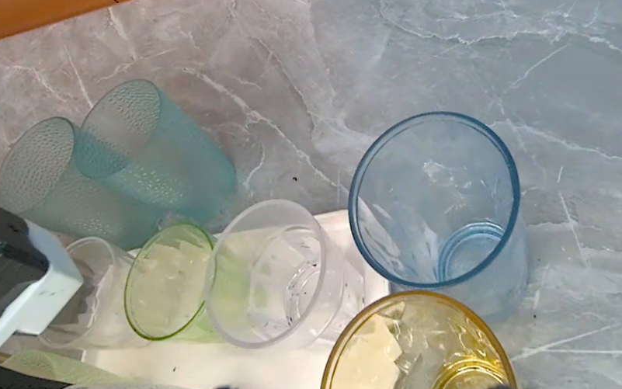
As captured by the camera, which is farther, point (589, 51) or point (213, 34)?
point (213, 34)

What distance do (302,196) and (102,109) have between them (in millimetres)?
172

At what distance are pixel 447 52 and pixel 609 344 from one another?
0.794ft

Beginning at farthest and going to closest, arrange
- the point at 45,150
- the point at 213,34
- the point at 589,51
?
the point at 213,34
the point at 45,150
the point at 589,51

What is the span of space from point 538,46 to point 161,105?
0.298 meters

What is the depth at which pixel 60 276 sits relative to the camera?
226mm

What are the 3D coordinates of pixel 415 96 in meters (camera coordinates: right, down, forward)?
(0.091, -0.079, 0.435)

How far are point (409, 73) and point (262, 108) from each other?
0.490ft

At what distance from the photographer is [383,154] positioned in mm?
273

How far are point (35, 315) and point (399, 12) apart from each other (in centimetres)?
37.2

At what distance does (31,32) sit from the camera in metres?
0.756

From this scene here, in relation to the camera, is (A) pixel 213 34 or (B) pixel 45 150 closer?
(B) pixel 45 150

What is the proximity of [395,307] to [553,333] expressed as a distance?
15.0cm

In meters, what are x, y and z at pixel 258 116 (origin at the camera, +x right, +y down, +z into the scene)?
(-0.049, -0.072, 0.508)

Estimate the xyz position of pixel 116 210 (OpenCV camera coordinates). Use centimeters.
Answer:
(-16.0, 0.9, 47.0)

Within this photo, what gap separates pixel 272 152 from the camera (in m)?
0.485

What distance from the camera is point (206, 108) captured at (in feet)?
1.786

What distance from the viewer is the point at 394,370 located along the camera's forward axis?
0.240m

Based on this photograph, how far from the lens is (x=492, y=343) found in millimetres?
212

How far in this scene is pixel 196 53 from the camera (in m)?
0.583

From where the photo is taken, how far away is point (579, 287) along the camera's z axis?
0.329 meters

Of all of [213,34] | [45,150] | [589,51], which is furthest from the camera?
[213,34]
